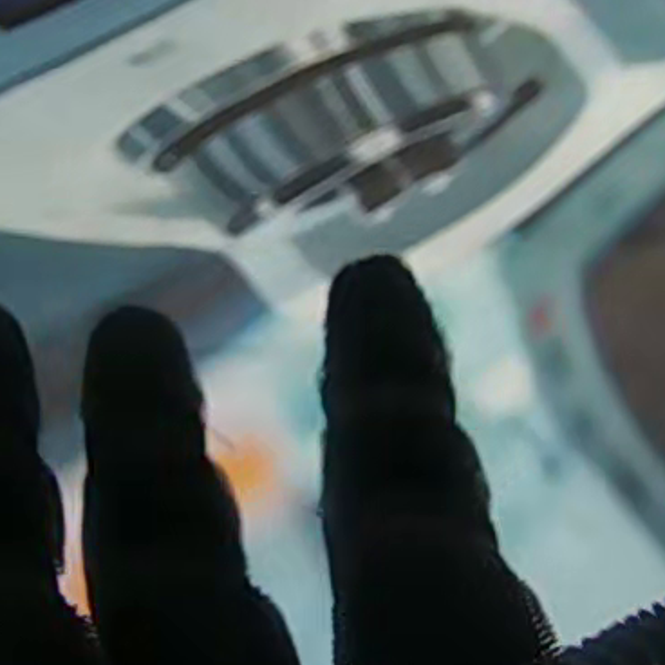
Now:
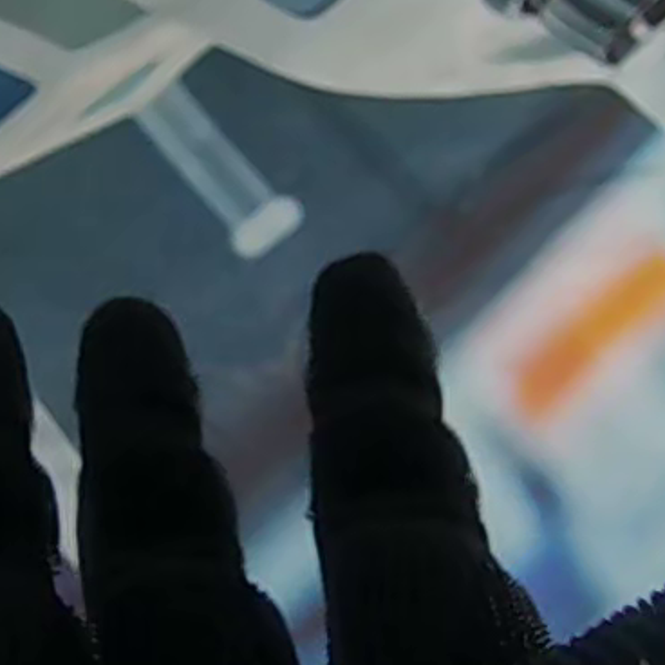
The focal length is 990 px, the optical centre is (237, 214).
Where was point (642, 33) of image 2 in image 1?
[266, 210]
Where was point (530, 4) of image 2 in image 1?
[161, 162]
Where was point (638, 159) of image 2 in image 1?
[245, 337]
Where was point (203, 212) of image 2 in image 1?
out of view
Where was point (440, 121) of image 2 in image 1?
[42, 265]
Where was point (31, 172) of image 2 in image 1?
out of view
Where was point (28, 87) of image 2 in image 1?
out of view
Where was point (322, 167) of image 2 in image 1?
out of view
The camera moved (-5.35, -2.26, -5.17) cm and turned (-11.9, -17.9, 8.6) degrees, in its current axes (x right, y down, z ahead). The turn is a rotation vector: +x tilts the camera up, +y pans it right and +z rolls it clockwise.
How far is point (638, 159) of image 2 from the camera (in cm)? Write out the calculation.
In image 1: (245, 337)
Lens distortion: small
Without the rotation = (245, 337) rotated by (11.9, 17.9, -8.6) degrees = (569, 104)
Disparity in x = 569 − 638 = -69 px
Pixels from centre = 569 − 237 = 332 px
Depth = (focal length × move right − pixels from centre × move ahead) ÷ disparity = (990 × (-5.35) − 332 × (-5.17)) ÷ (-69) = (-5296.5 − (-1716.44)) ÷ (-69) = -3580.06 ÷ (-69) = 51.9 cm
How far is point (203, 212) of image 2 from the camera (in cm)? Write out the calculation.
In image 1: out of view, so can't triangulate
Estimated depth ≈ 49.6 cm
